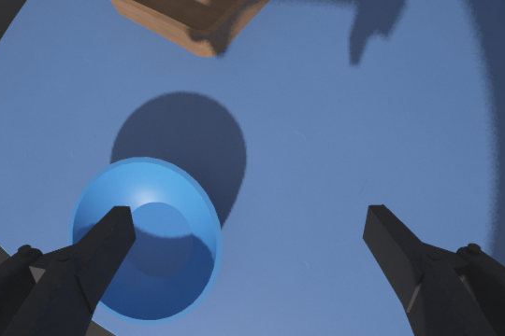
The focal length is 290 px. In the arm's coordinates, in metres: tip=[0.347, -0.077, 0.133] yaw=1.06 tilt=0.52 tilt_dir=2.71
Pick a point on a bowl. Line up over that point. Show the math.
Bowl: at (162, 243)
Going straight down, the gripper lands at: (255, 224)
Error right in the image ~ -0.057 m
Error up in the image ~ -0.013 m
Image right, in the arm's axes = (cos(yaw), sin(yaw)) = (cos(1.06), sin(1.06)) = (0.489, 0.872)
Image up, in the arm's axes = (-sin(yaw), cos(yaw)) = (-0.872, 0.489)
Move = error right * image right + error up * image up = -0.057 * (0.489, 0.872) + (-0.013) * (-0.872, 0.489) = (-0.017, -0.056) m
Goal = tip + move = (0.347, -0.077) + (-0.017, -0.056) = (0.330, -0.133) m
Distance to move = sqrt((-0.017)**2 + (-0.056)**2) = 0.059 m
Lined up to begin with (within 0.02 m)? 0.059 >= 0.02, so no
